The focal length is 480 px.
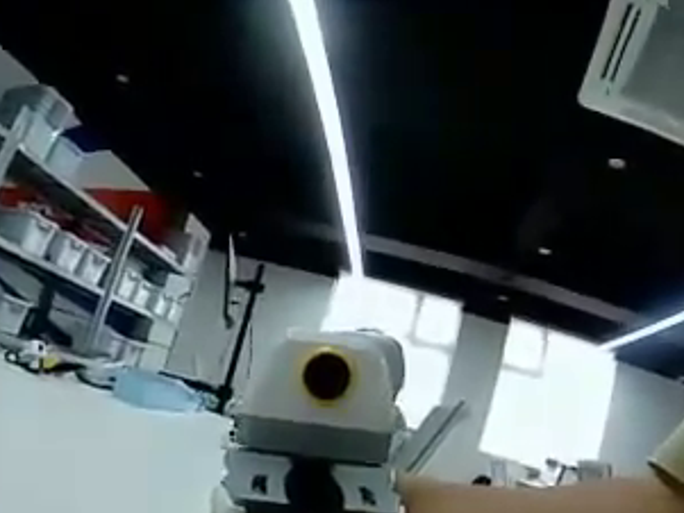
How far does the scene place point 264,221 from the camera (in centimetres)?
546.4

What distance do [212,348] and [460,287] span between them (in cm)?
296.6

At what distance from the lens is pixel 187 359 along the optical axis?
4.969 m

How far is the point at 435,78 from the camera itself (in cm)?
282.1

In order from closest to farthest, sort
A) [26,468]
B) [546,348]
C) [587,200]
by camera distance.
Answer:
[26,468] → [587,200] → [546,348]

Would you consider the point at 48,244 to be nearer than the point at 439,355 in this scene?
Yes

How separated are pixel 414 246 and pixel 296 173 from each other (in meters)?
1.554

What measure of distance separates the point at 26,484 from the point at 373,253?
5.224 meters

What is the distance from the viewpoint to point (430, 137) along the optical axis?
3411 mm

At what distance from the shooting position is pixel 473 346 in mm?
5604

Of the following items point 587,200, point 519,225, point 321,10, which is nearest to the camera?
point 321,10

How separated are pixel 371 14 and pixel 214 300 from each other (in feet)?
12.785

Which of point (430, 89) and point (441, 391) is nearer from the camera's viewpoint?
point (430, 89)

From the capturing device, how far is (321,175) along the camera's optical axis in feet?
14.107

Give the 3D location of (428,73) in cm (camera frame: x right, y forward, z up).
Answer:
(57.1, 279.3, 112.8)

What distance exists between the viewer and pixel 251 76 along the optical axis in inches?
123.68

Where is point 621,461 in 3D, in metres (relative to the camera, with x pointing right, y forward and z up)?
(3.600, 4.791, -2.231)

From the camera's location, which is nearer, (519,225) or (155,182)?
(519,225)

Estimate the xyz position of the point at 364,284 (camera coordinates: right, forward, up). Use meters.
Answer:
(0.286, 6.026, -0.348)

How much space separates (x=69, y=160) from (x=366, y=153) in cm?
223.9

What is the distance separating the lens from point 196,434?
1.078m

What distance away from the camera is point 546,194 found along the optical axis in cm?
360.7

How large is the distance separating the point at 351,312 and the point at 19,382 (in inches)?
200.65
